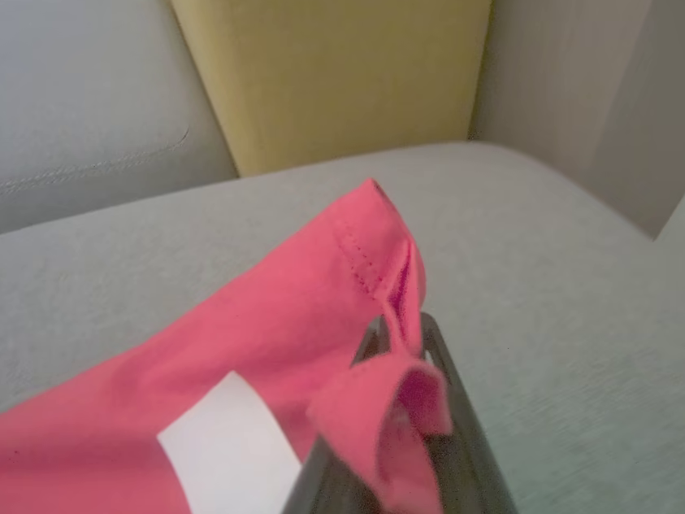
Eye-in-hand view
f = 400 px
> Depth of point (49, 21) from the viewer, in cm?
73.8 cm.
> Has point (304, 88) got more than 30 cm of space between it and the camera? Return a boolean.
True
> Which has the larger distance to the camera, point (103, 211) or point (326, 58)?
Point (326, 58).
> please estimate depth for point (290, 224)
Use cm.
32.0 cm.
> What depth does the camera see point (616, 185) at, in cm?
44.2 cm.
